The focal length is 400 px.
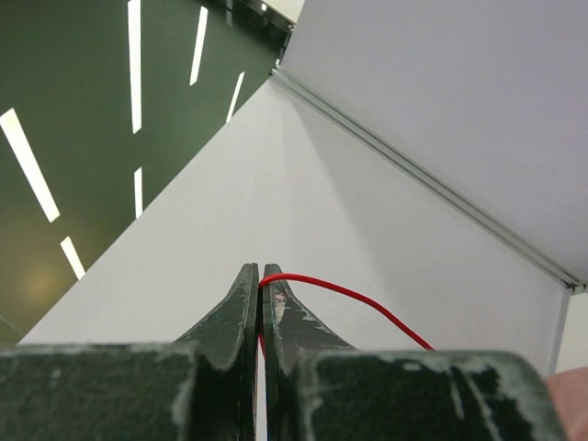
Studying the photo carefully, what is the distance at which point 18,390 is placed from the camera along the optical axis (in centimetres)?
3.0

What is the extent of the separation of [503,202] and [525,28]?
42.4cm

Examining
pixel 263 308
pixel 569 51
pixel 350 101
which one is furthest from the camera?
pixel 350 101

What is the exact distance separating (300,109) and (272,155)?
17.3 centimetres

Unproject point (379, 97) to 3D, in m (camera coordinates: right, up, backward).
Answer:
(0.201, 0.291, -0.957)

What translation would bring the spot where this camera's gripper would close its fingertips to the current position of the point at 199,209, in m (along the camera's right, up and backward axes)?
(-0.190, 0.044, -0.689)

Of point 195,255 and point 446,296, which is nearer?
point 195,255

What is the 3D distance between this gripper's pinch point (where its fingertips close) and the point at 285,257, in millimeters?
709

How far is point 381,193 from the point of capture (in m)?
1.009

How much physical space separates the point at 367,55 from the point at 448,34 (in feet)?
0.580

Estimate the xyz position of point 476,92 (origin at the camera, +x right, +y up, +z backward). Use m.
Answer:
(0.371, 0.263, -0.835)

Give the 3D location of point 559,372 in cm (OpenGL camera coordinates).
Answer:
(55.9, -32.1, -86.9)

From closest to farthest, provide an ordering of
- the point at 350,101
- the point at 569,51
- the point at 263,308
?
1. the point at 263,308
2. the point at 569,51
3. the point at 350,101

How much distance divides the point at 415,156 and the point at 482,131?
0.177 m

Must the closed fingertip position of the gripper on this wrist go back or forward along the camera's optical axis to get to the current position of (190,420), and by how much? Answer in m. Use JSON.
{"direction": "back", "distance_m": 0.117}

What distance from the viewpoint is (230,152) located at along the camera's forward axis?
3.011 feet

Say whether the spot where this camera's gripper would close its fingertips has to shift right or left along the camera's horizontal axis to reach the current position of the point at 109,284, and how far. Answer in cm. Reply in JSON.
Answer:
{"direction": "left", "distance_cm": 33.3}

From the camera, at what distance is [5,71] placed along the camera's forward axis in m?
1.182

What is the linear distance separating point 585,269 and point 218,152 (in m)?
0.944

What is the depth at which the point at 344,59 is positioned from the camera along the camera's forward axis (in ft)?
3.044

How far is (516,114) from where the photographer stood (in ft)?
2.713

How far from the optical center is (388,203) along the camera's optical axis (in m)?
1.001

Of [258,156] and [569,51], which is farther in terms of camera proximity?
[258,156]

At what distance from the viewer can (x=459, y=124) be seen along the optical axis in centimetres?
90.7

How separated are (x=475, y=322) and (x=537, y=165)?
0.373m

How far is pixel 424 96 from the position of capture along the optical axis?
0.900 meters
